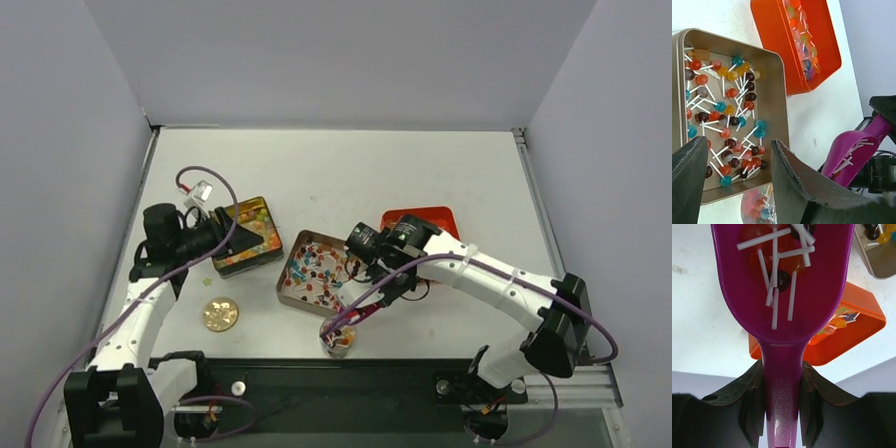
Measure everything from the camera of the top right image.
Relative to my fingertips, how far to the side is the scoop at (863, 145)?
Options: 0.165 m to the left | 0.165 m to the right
0.165 m to the right
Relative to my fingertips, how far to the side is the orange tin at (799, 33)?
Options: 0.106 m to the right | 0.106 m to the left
0.106 m to the right
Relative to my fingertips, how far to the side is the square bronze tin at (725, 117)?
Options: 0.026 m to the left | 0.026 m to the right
0.026 m to the left
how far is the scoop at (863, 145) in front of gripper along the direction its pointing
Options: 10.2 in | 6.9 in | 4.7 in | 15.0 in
4.7 in
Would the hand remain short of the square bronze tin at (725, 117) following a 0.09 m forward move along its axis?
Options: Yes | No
Yes
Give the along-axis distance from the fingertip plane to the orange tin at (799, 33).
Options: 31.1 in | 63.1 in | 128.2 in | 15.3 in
15.3 in
